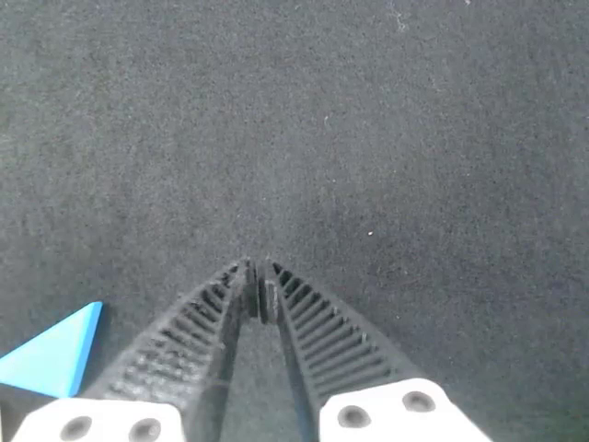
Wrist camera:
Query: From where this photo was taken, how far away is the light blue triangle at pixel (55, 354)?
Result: About 14.8cm
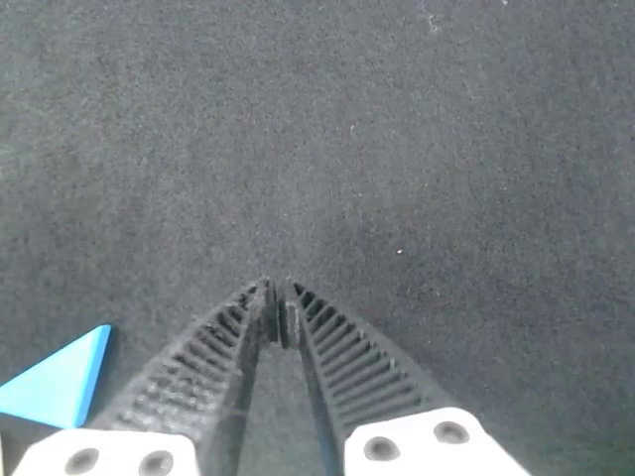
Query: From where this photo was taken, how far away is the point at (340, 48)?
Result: About 16.2cm
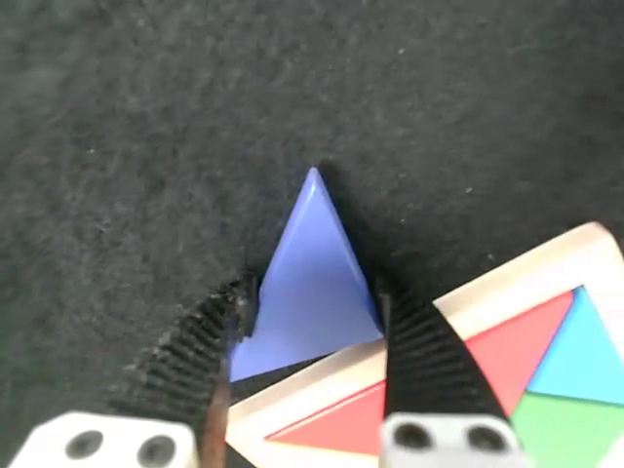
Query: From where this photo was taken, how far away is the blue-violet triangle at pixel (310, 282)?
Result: About 10.7cm
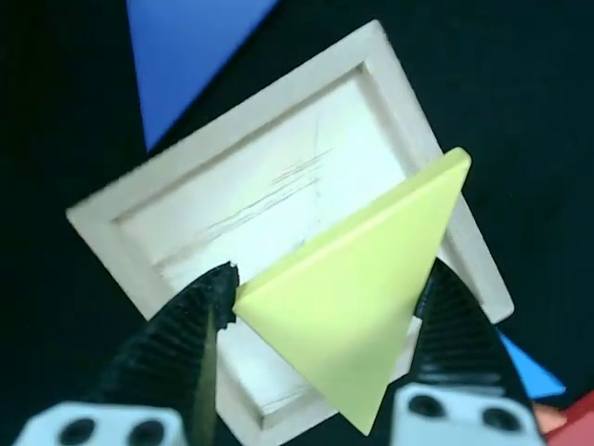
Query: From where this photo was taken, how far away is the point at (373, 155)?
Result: About 15.2cm
